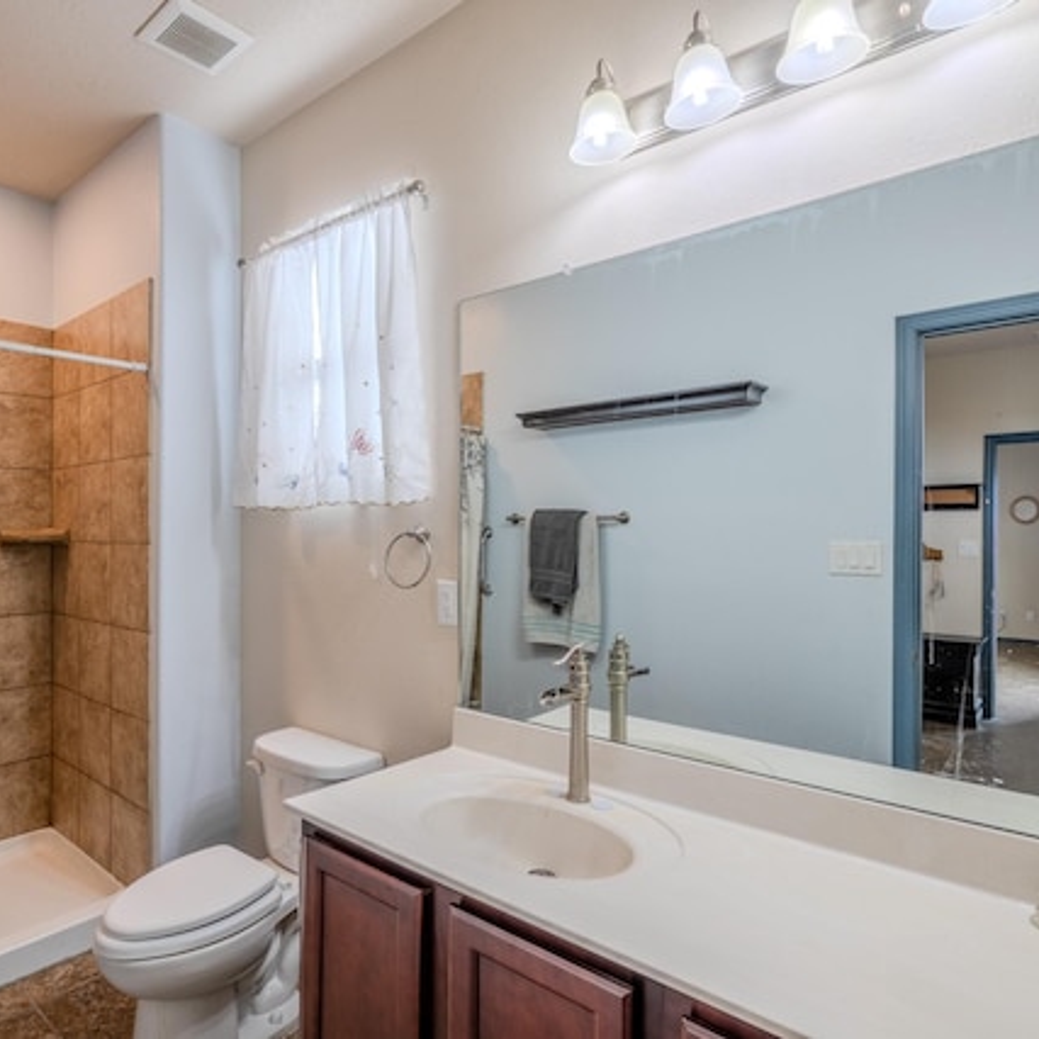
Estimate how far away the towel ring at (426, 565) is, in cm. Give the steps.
Edges: (407, 529), (407, 590)
Actual size ≈ 16.9 cm
Apparent size = 590 - 529 = 61 px
Focal length ≈ 720 px
Distance = focal length * actual size / apparent size = 720 * 16.9 / 61 = 199.5 cm
